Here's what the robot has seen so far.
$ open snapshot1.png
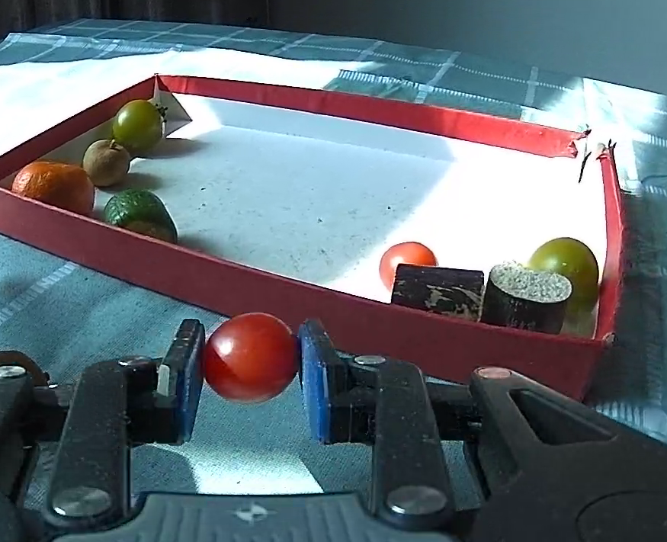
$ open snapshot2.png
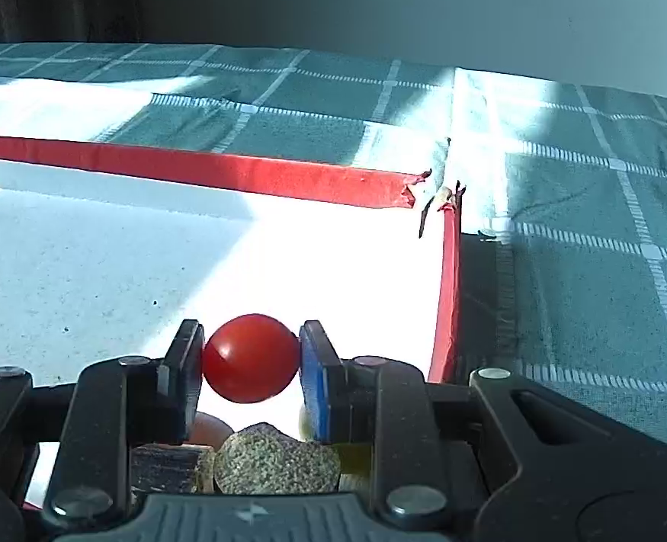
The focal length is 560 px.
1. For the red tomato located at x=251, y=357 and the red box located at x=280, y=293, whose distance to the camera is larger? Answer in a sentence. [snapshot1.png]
Comparing the red box located at x=280, y=293 and the red tomato located at x=251, y=357, the more distant object is the red box.
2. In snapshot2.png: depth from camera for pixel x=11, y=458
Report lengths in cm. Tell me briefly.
The camera is separated from pixel x=11, y=458 by 6.8 centimetres.
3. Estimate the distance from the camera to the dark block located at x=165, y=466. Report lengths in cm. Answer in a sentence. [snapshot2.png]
Seen from the camera, the dark block located at x=165, y=466 lies at a depth of 14.2 centimetres.
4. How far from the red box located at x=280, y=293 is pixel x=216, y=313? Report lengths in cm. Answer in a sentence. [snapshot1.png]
The vector from pixel x=216, y=313 to the red box located at x=280, y=293 has a length of 4.2 centimetres.
